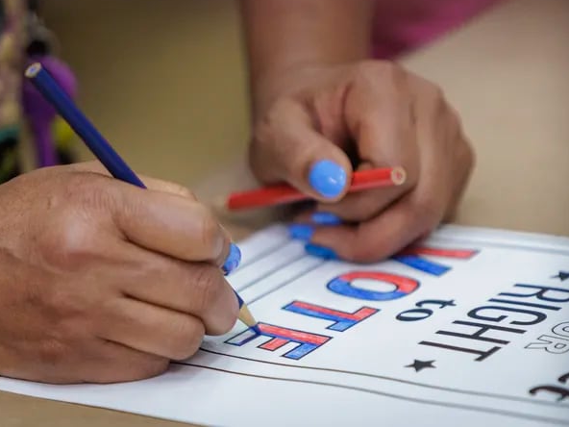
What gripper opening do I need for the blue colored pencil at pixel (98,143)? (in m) ~0.006 metres
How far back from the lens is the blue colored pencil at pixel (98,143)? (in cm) ~48.9 centimetres
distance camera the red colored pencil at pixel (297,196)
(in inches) ~24.3 inches
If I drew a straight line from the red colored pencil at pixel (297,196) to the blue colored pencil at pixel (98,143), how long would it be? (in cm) ~14.8 centimetres
